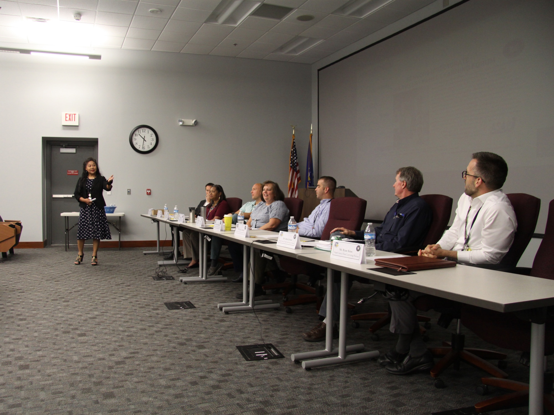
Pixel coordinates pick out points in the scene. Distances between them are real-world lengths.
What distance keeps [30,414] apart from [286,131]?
7540mm

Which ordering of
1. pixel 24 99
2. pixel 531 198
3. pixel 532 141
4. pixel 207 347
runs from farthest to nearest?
pixel 24 99 → pixel 532 141 → pixel 207 347 → pixel 531 198

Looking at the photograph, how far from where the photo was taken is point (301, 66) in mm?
8914

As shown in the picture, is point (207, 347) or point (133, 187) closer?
point (207, 347)

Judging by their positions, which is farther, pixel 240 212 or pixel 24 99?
pixel 24 99

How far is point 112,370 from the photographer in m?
2.32

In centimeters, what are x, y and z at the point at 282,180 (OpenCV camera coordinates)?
(11, -55, 891)

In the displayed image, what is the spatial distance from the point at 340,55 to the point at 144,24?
341 cm

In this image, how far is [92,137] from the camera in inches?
306

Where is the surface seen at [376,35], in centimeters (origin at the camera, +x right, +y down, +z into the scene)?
(158, -274, 688)

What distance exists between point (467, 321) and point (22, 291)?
161 inches

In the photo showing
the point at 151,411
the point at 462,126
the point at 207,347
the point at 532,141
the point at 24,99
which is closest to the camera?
the point at 151,411

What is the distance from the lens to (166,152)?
8156mm

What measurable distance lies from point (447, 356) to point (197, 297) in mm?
2464

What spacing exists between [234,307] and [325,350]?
1212 mm

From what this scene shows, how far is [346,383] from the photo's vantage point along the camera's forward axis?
220cm

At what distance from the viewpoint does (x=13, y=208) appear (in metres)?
7.45

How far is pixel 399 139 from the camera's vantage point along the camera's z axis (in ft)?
20.7

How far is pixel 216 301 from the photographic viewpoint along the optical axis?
13.1 ft

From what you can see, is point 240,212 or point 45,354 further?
point 240,212

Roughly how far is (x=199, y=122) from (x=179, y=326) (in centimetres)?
579

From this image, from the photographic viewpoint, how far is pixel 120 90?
7.88 m

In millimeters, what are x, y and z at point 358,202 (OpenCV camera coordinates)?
(663, -42, 3510)
